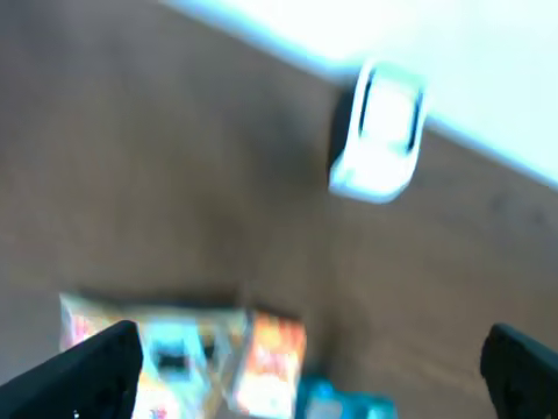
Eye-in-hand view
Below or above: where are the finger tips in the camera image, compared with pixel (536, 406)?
Above.

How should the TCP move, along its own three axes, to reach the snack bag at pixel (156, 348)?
Left by 11.2 cm, down by 13.9 cm and forward by 13.1 cm.

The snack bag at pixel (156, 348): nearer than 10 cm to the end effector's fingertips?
No.

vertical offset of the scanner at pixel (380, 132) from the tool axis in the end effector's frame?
Down by 3.2 cm.

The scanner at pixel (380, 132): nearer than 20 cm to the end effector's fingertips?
No.

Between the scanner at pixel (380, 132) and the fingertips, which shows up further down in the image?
The fingertips.

